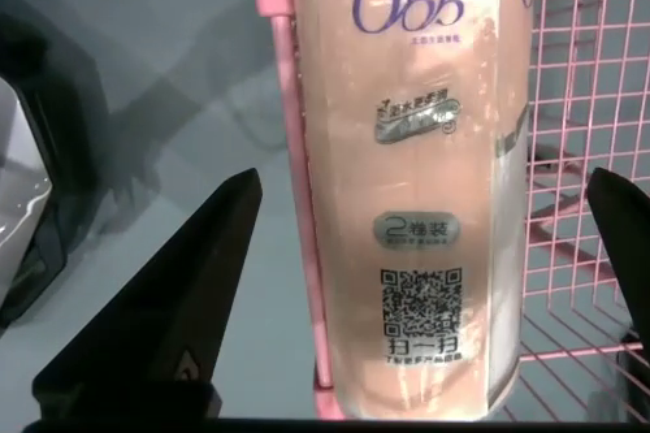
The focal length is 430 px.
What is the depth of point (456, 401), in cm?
15.5
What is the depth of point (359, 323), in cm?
15.5
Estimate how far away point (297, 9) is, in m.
0.136
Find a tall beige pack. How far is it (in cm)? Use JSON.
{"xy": [414, 31], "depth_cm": 12.0}
